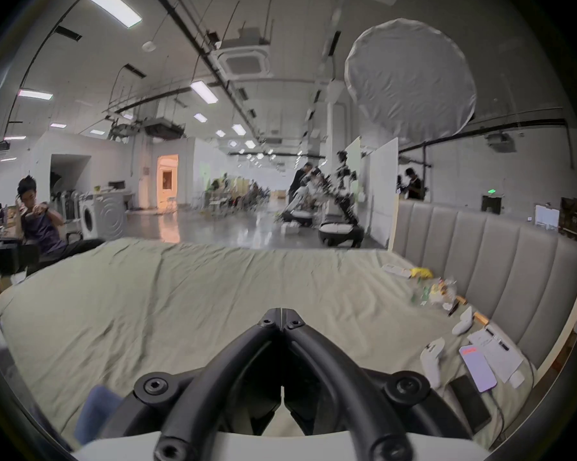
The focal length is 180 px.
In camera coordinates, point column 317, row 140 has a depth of 6.97 m.
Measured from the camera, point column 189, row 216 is 5.01 m away.
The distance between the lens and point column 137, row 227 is 3.52 m.
